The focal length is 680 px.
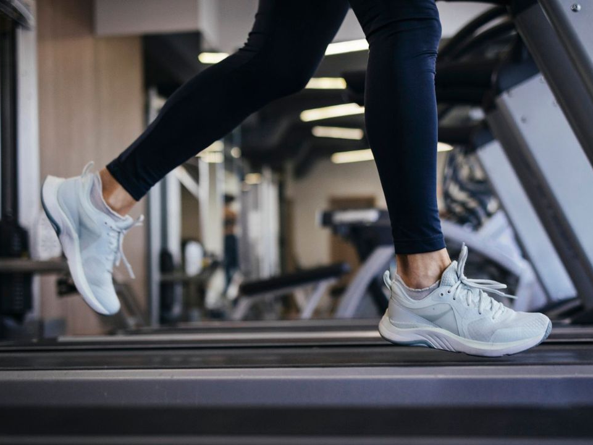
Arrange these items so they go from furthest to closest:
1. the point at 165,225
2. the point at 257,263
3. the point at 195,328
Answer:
the point at 257,263 → the point at 165,225 → the point at 195,328

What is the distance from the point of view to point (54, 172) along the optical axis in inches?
125

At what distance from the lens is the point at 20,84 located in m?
2.91

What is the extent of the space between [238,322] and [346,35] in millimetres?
1694

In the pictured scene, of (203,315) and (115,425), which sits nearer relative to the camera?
(115,425)

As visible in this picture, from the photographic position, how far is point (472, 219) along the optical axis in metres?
4.37

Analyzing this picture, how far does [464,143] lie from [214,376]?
8.59ft

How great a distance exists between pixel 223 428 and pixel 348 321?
2.11m

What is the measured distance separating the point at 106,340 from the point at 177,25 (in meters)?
2.10

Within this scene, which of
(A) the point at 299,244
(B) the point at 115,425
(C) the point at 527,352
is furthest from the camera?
(A) the point at 299,244

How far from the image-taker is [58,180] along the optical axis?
130 cm

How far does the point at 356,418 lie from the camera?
0.85 metres

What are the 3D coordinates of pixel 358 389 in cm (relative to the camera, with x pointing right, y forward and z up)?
(8, 87, -21)

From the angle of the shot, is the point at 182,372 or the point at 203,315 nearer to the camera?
the point at 182,372

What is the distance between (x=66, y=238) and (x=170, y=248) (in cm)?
419

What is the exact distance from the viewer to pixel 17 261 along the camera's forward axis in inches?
99.2

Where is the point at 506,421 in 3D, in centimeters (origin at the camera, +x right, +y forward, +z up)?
(26, 83, -24)

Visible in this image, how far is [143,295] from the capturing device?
4.92 metres

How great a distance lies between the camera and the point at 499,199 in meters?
3.07

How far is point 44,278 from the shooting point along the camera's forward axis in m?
3.32

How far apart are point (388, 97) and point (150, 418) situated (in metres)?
0.55

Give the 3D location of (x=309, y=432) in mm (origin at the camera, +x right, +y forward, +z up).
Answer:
(16, 814, -251)
